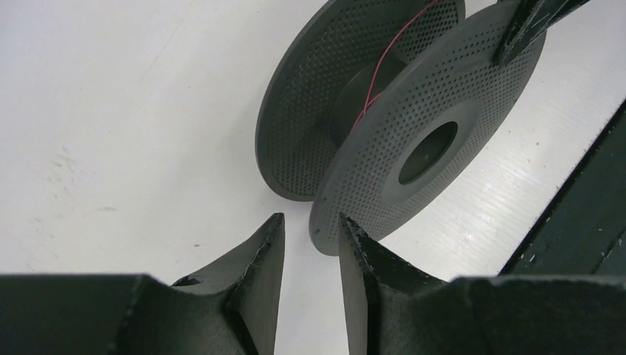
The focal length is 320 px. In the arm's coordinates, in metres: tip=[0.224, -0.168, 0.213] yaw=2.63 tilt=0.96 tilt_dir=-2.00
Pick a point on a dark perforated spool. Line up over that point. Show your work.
Dark perforated spool: pixel (342, 41)
Spot straight below the gripper: (338, 213)
Gap right in the image ≈ 0.012 m
Gap up in the image ≈ 0.102 m
Image right, in the arm's axes = (cos(yaw), sin(yaw)) = (cos(2.63), sin(2.63)) = (-0.872, 0.490)
Image up, in the arm's axes = (-sin(yaw), cos(yaw)) = (-0.490, -0.872)
Move = gap right × image right + gap up × image up = 0.012 × (-0.872, 0.490) + 0.102 × (-0.490, -0.872) = (-0.060, -0.083) m
Target = tip + move = (0.224, -0.168) + (-0.060, -0.083) = (0.164, -0.251) m
Length of the move = √((-0.060)² + (-0.083)²) = 0.102 m
Already lined up (within 0.02 m)? 0.102 ≥ 0.02, so no
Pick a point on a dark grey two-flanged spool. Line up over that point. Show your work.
Dark grey two-flanged spool: pixel (450, 88)
Spot straight below the gripper: (338, 213)
Gap right in the image ≈ 0.069 m
Gap up in the image ≈ 0.069 m
Image right, in the arm's axes = (cos(yaw), sin(yaw)) = (cos(2.63), sin(2.63)) = (-0.872, 0.490)
Image up, in the arm's axes = (-sin(yaw), cos(yaw)) = (-0.490, -0.872)
Move = gap right × image right + gap up × image up = 0.069 × (-0.872, 0.490) + 0.069 × (-0.490, -0.872) = (-0.094, -0.026) m
Target = tip + move = (0.224, -0.168) + (-0.094, -0.026) = (0.130, -0.194) m
Length of the move = √((-0.094)² + (-0.026)²) = 0.098 m
Already lined up (within 0.02 m)? 0.098 ≥ 0.02, so no
